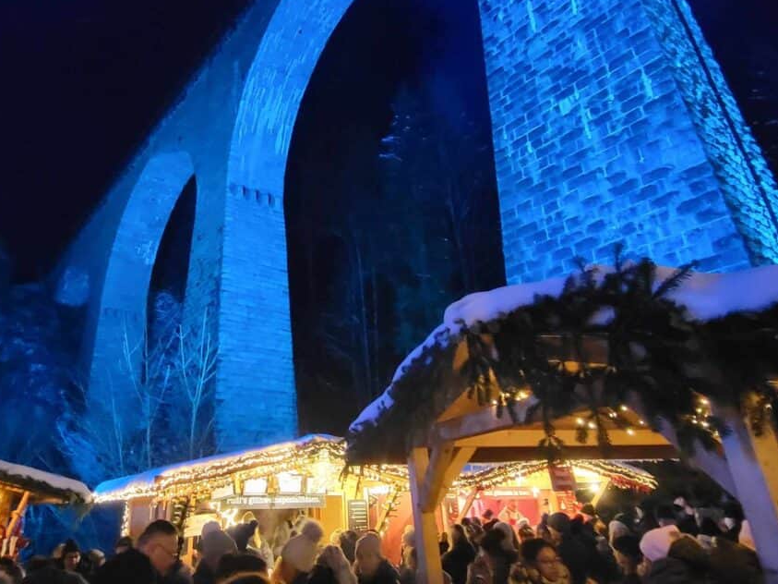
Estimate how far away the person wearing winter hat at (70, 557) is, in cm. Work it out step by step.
Endpoints: (73, 540), (69, 571)
Real size ≈ 29.3 cm
Apparent size = √((73 - 69)² + (571 - 540)²) = 31 px
Focal length ≈ 590 px
Depth = focal length × real size / apparent size = 590 × 29.3 / 31 = 557.6 cm
